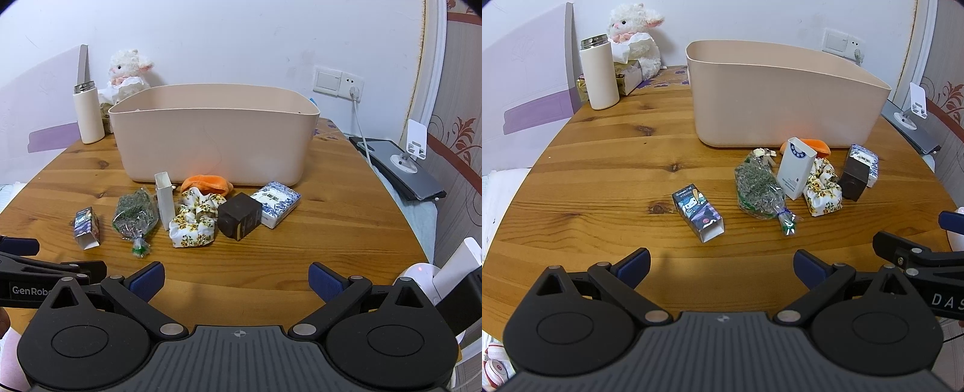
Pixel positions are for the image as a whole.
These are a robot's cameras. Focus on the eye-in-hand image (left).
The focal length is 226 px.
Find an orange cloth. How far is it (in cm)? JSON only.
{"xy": [208, 184], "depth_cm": 27.9}
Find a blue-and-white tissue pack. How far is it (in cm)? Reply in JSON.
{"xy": [276, 202], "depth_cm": 26.6}
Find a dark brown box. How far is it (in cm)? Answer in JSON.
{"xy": [239, 218], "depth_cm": 22.8}
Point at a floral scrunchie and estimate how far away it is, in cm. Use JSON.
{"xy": [194, 222], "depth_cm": 24.3}
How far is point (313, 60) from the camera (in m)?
0.549
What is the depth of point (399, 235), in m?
0.264
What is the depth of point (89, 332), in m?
0.047
